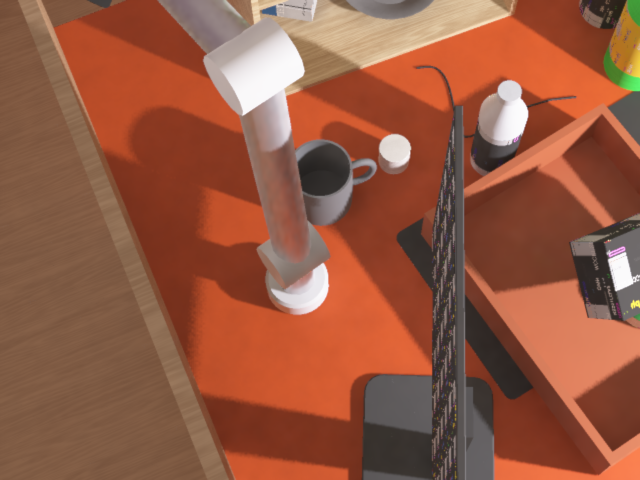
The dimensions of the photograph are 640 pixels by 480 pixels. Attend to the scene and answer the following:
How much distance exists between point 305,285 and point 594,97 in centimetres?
52.3

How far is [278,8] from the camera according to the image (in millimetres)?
1718

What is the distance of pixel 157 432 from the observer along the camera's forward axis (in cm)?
247.3

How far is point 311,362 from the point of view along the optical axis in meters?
1.553

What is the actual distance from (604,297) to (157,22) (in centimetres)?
78.6

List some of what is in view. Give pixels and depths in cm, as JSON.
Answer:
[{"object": "mug", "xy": [326, 178], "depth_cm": 164.6}]

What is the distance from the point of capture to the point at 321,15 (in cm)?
173.8

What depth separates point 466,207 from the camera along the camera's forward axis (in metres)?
1.592

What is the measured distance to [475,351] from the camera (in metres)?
1.552

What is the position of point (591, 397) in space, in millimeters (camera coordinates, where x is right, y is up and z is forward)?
(357, -207, 1523)

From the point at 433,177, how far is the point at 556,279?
0.225 m

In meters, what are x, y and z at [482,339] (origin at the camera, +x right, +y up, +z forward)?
(0.219, -0.134, 1.558)

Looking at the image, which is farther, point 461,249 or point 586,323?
point 586,323

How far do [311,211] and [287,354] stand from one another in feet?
0.646

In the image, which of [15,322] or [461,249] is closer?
[461,249]

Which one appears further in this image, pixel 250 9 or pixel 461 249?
pixel 250 9

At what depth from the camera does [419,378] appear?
153.2 cm

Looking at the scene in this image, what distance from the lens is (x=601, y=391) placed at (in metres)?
1.525
